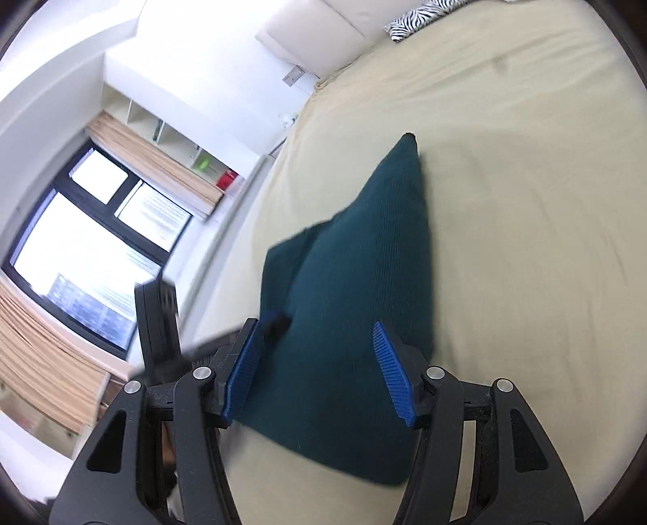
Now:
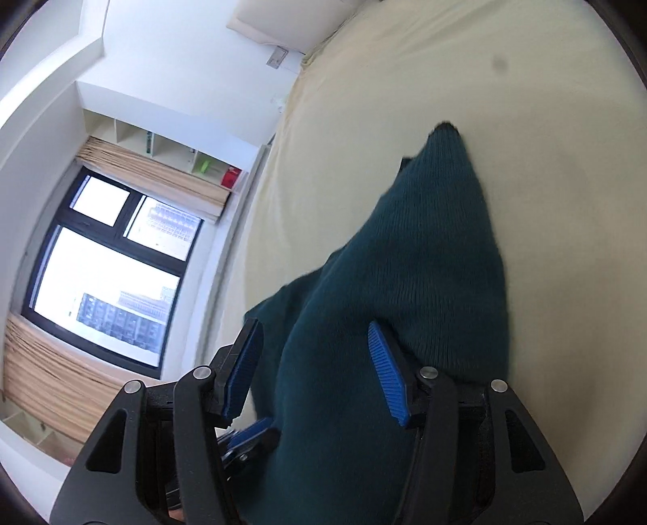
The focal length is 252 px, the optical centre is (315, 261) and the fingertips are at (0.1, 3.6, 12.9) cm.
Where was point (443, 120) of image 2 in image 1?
[409, 132]
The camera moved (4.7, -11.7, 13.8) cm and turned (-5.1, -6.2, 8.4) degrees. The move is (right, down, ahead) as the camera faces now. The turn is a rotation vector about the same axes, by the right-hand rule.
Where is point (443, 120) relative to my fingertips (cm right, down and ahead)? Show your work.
Same point in image 1: (409, 132)
Lens distortion: too large to triangulate
Depth by eye ≈ 14.7 cm
Right of the camera ≈ 9.5 cm
Down from the camera ≈ -10.5 cm
From the fingertips = (right, down, depth) - fingertips = (9.5, -10.5, 14.7) - (0.1, 3.6, 12.9) = (9.4, -14.1, 1.8) cm
Between the fingers? no
